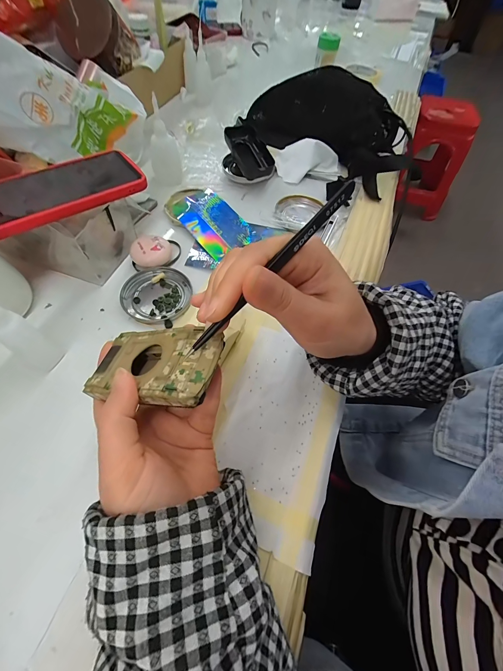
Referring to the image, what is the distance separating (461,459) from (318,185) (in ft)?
1.424

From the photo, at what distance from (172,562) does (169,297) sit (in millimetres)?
259

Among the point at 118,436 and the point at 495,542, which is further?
the point at 495,542

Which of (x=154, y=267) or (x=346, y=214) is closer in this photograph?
(x=154, y=267)

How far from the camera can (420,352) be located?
0.797 feet

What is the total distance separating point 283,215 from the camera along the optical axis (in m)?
0.416

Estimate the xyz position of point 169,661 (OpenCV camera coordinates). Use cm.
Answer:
(-3.3, 13.2, 11.5)

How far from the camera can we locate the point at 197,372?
158mm

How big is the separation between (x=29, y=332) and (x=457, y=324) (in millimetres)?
418

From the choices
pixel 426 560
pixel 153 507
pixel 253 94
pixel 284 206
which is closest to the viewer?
pixel 153 507

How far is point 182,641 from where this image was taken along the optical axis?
0.121 meters

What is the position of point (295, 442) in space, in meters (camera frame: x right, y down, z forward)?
(0.040, 0.098, 0.260)

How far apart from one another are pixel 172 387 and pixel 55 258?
0.273 metres

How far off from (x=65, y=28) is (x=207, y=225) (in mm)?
393

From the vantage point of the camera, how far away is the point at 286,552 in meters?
0.217

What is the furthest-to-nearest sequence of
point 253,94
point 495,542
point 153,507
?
point 253,94 > point 495,542 > point 153,507

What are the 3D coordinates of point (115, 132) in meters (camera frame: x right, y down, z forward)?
(-0.191, -0.286, 0.400)

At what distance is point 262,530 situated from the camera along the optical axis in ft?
0.726

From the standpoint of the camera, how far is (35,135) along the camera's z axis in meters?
0.346

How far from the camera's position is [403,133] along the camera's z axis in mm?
479

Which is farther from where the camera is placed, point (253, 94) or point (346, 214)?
point (253, 94)

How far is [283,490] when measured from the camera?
23.9 centimetres

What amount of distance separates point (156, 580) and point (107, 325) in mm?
250
